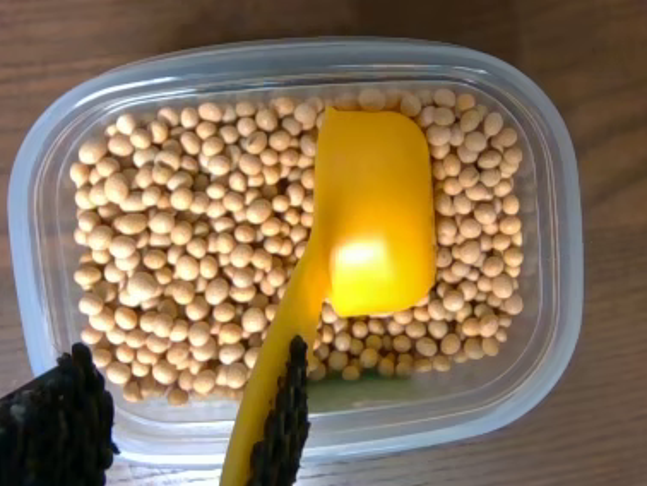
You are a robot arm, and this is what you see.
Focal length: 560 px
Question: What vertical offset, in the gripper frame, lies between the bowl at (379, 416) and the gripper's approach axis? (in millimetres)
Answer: 59 mm down

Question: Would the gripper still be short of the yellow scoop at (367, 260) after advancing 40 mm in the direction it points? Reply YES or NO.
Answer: YES

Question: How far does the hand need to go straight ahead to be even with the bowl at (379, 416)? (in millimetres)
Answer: About 52 mm

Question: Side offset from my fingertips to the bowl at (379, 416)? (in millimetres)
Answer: 3 mm to the right

